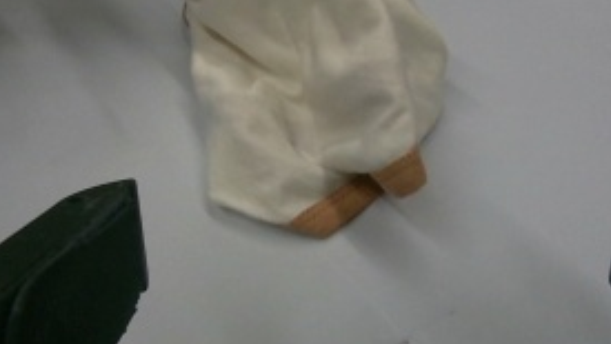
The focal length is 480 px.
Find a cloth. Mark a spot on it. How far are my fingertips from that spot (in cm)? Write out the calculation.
Where the fingertips would meet: at (375, 196), depth ≈ 11.2 cm
Cloth: at (312, 69), depth ≈ 17.4 cm
Forward = object depth - fingertip depth = 17.4 - 11.2 = 6.2 cm
Right of the fingertips ≈ -1.8 cm
Down from the fingertips ≈ -4.2 cm
Straight-line distance = sqrt(forward^2 + right^2 + down^2) = sqrt(6.2^2 + (-1.8)^2 + (-4.2)^2) = 7.7 cm
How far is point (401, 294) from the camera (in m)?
0.156
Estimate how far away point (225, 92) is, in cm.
19.3
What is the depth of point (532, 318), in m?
0.148
